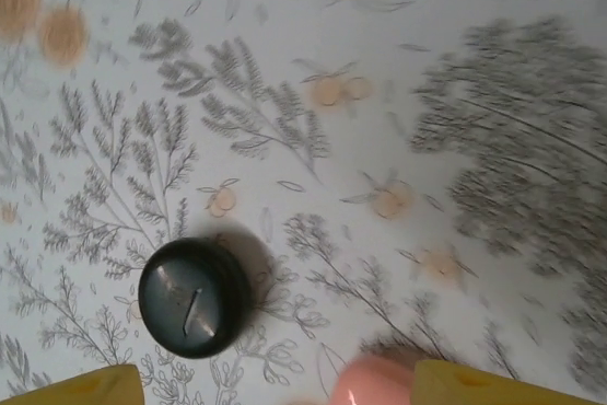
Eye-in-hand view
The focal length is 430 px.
The black round disc near (195, 291) measures 5cm across.
The scene depth at the black round disc near (195, 291) is 17cm.
